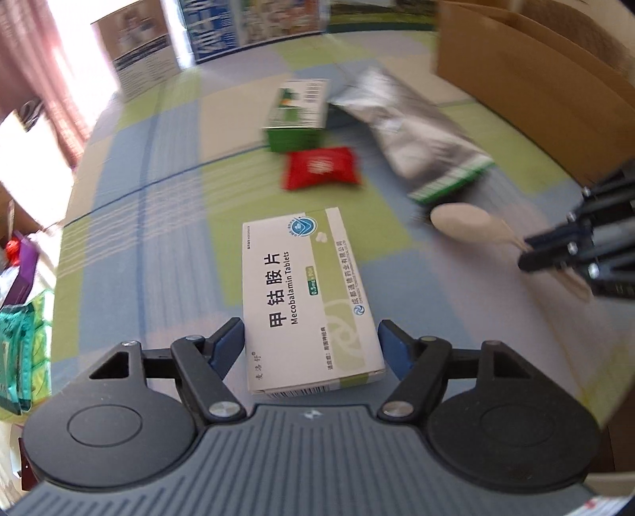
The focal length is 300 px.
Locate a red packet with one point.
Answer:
(320, 173)

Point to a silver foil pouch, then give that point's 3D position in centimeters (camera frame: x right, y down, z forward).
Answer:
[417,135], at (9.0, -10.1, 22.9)

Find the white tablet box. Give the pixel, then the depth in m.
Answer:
(308, 296), 0.139 m

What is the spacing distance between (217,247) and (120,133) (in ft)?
1.003

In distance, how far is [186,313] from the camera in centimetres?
20.0

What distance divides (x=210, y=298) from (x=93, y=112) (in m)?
1.524

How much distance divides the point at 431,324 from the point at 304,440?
15.3 centimetres

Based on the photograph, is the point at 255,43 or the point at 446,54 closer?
the point at 446,54

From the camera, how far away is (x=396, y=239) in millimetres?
221

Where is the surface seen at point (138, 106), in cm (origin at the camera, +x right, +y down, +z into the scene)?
(-29.4, -24.8, 39.2)

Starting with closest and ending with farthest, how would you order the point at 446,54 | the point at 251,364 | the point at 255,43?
the point at 251,364
the point at 446,54
the point at 255,43

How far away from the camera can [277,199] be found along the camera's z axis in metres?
0.252

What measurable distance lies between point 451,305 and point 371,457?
164mm

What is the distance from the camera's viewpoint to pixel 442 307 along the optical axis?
0.615 ft

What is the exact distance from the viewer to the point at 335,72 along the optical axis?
383 millimetres

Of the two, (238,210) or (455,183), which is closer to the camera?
(455,183)

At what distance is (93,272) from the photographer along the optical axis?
226mm

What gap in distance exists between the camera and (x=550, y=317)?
0.170m

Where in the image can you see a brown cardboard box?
(536, 91)

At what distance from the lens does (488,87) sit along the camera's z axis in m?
0.300

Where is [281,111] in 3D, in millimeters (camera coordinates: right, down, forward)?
(-32, -144, 276)
